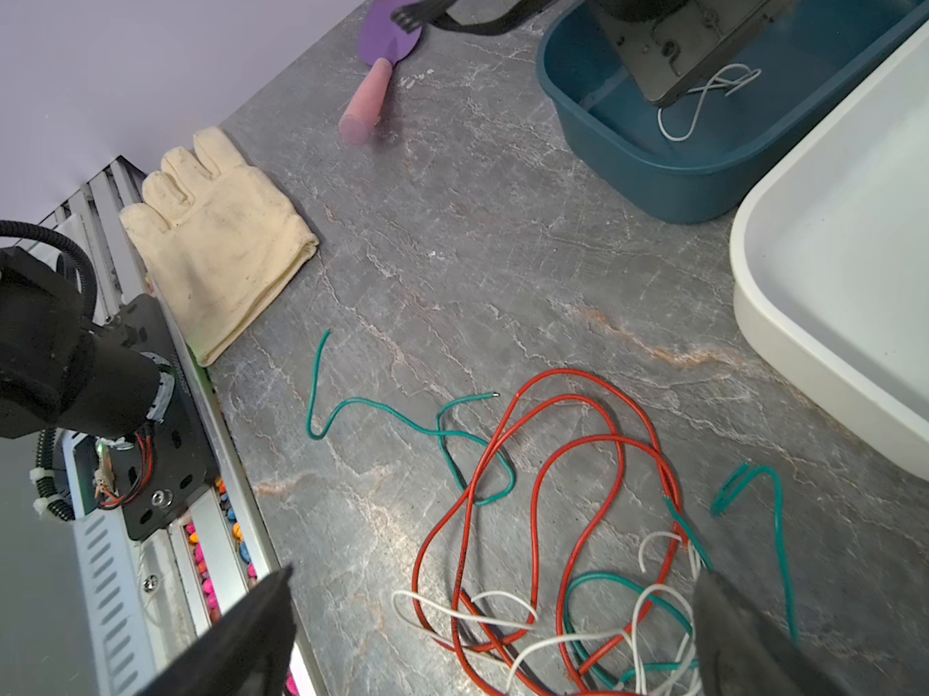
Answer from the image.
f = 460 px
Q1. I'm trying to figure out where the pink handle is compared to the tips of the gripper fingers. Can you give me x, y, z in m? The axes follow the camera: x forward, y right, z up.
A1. (0.295, -0.104, 0.228)

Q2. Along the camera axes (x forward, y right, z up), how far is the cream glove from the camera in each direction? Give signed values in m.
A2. (0.411, -0.241, 0.080)

